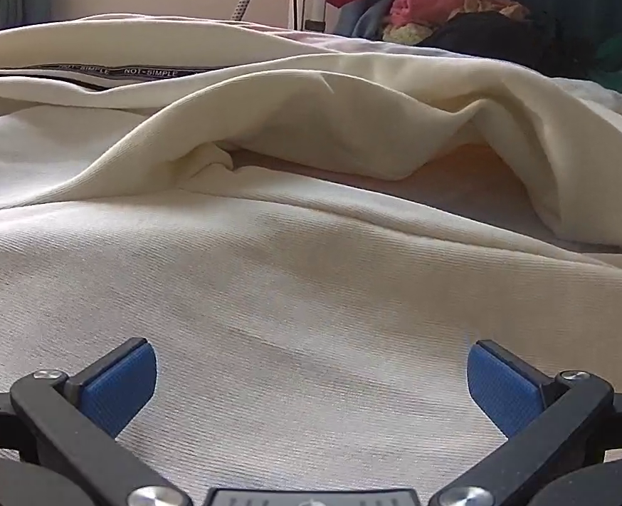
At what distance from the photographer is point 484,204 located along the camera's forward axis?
0.908 feet

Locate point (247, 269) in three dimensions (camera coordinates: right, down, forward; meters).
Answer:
(-0.025, 0.007, 0.203)

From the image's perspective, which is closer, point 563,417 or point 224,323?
point 563,417

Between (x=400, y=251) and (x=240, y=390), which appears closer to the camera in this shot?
(x=240, y=390)

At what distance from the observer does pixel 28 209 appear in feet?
0.701

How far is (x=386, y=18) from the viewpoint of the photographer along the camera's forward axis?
1305 millimetres

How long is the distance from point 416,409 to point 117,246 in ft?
0.420

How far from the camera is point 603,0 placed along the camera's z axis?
51.63 inches

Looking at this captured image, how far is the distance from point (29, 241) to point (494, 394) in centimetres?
17.8

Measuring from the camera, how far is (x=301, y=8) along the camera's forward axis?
1056 mm

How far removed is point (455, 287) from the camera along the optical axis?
209mm

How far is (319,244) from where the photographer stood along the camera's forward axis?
220 mm

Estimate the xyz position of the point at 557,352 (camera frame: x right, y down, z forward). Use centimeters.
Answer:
(9.9, 4.1, 19.5)

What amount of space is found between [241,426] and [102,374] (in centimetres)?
5.7

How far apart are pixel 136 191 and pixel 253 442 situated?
13.9 cm

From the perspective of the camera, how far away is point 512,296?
0.207 meters

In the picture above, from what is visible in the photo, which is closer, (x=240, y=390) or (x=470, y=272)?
(x=240, y=390)
